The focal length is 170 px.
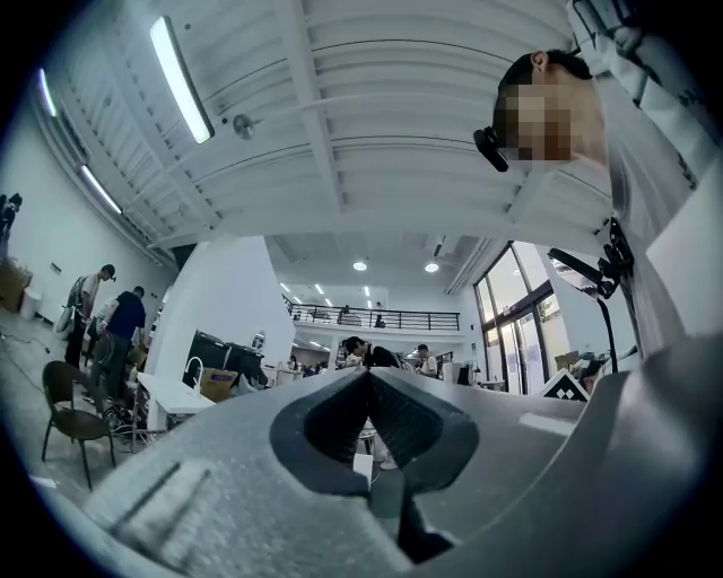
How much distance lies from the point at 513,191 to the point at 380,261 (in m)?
6.239

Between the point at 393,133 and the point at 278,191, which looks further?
the point at 278,191

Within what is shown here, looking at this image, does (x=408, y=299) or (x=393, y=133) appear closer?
(x=393, y=133)

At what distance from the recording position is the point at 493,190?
4.302ft

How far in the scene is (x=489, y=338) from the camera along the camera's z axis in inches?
193.89

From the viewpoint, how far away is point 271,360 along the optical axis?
12.814ft

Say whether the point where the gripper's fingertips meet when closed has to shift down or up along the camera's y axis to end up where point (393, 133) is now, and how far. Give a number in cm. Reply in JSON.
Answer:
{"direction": "up", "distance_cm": 122.6}

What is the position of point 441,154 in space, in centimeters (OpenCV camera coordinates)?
(63.9, -108.9, 114.3)

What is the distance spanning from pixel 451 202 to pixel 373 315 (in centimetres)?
622.3

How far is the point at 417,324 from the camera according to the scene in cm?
669.2

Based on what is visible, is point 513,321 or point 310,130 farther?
point 513,321

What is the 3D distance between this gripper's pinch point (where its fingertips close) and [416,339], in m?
6.915

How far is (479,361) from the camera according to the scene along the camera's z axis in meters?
4.923

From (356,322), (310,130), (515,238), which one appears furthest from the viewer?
(356,322)

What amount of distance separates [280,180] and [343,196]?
2.236ft

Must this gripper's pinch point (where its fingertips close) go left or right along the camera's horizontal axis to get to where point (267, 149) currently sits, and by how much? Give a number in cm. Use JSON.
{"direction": "left", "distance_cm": 88.4}

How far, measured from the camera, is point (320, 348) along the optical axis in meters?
7.290

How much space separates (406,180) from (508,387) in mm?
5715

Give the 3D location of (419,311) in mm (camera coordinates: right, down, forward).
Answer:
(2351, 1090, 6981)

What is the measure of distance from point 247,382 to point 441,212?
2867mm

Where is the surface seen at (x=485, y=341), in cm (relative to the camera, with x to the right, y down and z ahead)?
(426.9, 198.8, 514.1)

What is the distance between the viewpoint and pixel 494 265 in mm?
4932

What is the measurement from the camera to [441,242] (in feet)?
16.347

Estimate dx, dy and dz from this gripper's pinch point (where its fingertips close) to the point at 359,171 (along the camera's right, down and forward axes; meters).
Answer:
(-0.045, -1.096, 1.281)

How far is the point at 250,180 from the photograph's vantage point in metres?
1.466

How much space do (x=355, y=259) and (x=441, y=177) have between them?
6308 millimetres

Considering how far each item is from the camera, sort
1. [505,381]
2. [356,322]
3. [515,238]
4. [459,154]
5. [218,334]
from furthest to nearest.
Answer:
[356,322] → [505,381] → [218,334] → [515,238] → [459,154]
